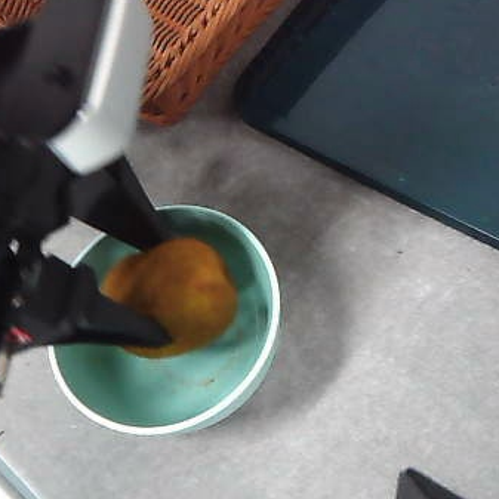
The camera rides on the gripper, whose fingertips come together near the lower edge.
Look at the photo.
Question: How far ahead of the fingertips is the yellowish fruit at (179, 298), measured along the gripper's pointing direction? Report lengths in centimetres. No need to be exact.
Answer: 18

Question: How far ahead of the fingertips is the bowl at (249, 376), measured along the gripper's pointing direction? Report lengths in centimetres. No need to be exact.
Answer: 16

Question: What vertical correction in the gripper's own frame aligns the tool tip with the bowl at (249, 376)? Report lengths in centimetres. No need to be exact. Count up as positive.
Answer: -5

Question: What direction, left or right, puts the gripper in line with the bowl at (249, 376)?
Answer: right

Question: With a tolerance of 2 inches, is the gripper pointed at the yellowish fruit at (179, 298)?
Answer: Yes

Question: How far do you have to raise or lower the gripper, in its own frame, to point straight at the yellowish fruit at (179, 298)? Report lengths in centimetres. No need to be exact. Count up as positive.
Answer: -2

